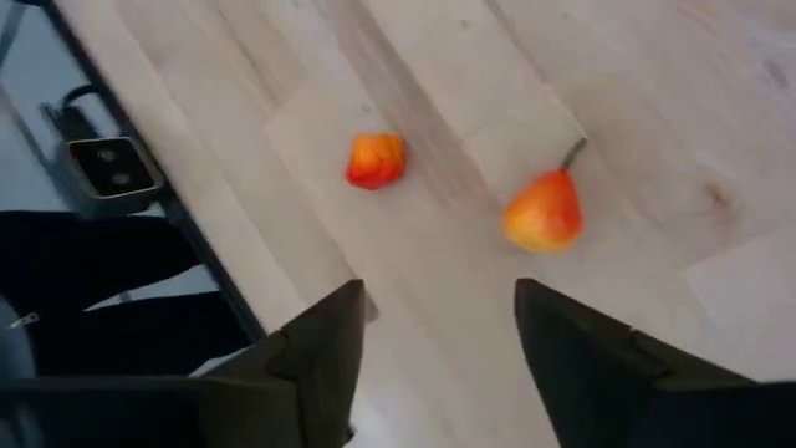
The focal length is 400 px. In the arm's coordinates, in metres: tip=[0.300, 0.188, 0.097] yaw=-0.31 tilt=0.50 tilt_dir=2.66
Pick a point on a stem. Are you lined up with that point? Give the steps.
Stem: at (581, 143)
Spot straight below the gripper: (505, 229)
Error right in the image ≈ 0.023 m
Error up in the image ≈ 0.035 m
Image right, in the arm's axes = (cos(yaw), sin(yaw)) = (cos(-0.31), sin(-0.31)) = (0.952, -0.305)
Image up, in the arm's axes = (-sin(yaw), cos(yaw)) = (0.305, 0.952)
Move = error right × image right + error up × image up = 0.023 × (0.952, -0.305) + 0.035 × (0.305, 0.952) = (0.033, 0.026) m
New position = tip + move = (0.300, 0.188) + (0.033, 0.026) = (0.333, 0.214) m
Distance to move = √(0.033² + 0.026²) = 0.042 m
Lined up (within 0.02 m)? 0.042 ≥ 0.02, so no
